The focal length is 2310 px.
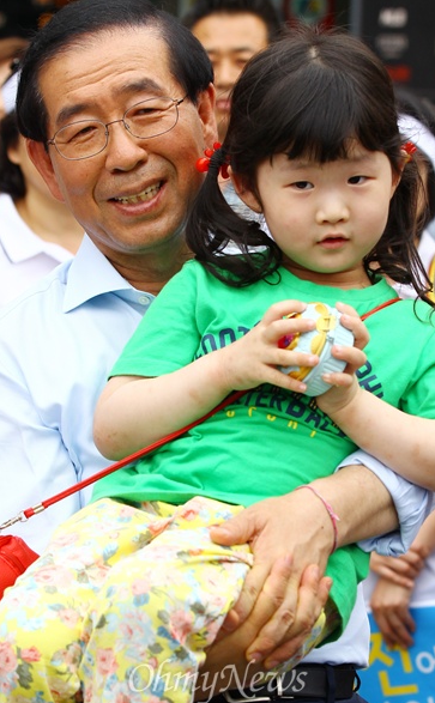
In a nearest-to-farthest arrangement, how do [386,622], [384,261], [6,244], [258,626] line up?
[258,626] < [384,261] < [386,622] < [6,244]

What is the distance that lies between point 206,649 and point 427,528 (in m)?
2.92

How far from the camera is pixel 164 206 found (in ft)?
18.5

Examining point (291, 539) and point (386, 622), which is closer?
point (291, 539)

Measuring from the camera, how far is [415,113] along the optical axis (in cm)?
788

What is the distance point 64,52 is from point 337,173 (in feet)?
4.63

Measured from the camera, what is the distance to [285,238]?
4.57 m

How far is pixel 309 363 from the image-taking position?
4.12 metres

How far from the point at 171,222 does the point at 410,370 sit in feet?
4.12

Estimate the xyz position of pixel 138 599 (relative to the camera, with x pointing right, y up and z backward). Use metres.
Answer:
(-0.13, -0.42, -3.87)

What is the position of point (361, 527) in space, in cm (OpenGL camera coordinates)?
(28, -35, -452)

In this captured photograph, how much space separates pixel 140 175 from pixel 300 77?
1.09m

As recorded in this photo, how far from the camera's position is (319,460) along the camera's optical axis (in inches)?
180

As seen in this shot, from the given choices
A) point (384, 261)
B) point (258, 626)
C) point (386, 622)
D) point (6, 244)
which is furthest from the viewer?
point (6, 244)

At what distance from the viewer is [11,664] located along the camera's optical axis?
13.1 ft

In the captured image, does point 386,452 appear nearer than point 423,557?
Yes

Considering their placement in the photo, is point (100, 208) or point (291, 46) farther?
point (100, 208)

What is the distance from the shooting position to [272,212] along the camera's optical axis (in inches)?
180

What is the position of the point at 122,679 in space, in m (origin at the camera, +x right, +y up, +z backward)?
(-0.16, -0.55, -3.88)

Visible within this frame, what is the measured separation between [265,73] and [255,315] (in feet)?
1.61

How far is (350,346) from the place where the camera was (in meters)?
4.16

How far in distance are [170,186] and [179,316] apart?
40.1 inches

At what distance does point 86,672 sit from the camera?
4.00 metres
